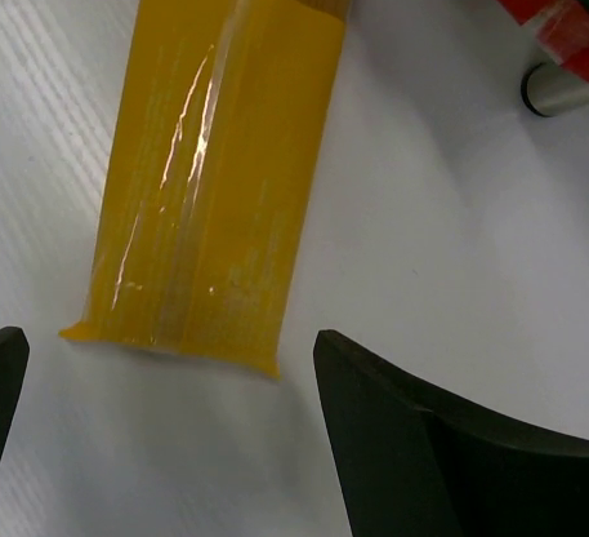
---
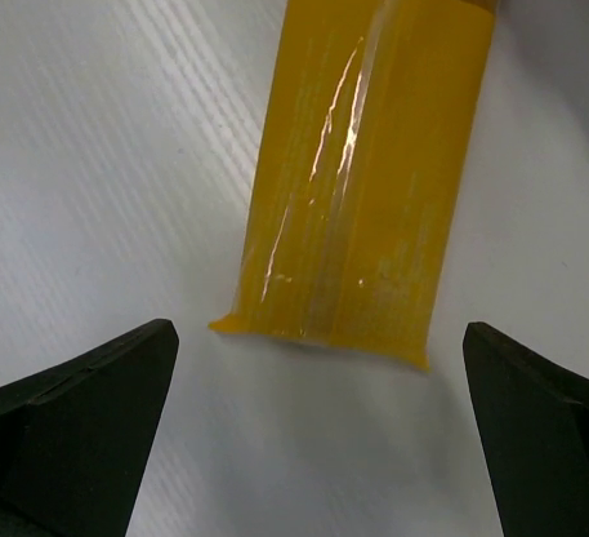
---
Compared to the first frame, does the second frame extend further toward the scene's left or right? Left
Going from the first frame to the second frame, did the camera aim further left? Yes
